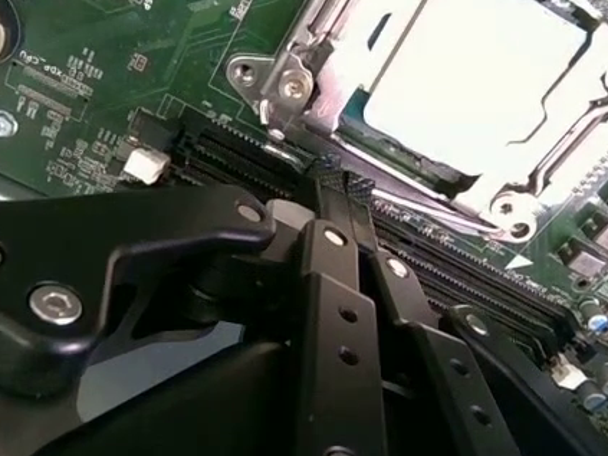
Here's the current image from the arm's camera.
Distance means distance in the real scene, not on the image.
the spot at pixel (416,340) ↔ the spot at pixel (138,442) distance	51 millimetres
closer to viewer the spot at pixel (416,340) vs the spot at pixel (138,442)	the spot at pixel (138,442)
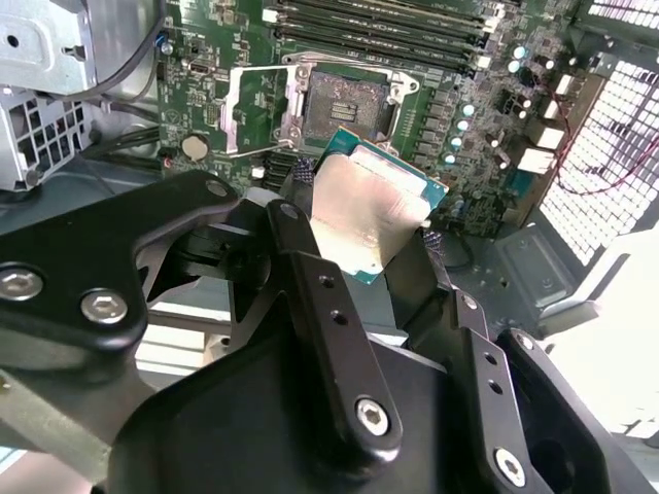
the spot at pixel (551,205) ↔ the spot at pixel (532,308) distance	88 millimetres
closer to viewer the spot at pixel (395,162) vs the spot at pixel (506,131)	the spot at pixel (395,162)
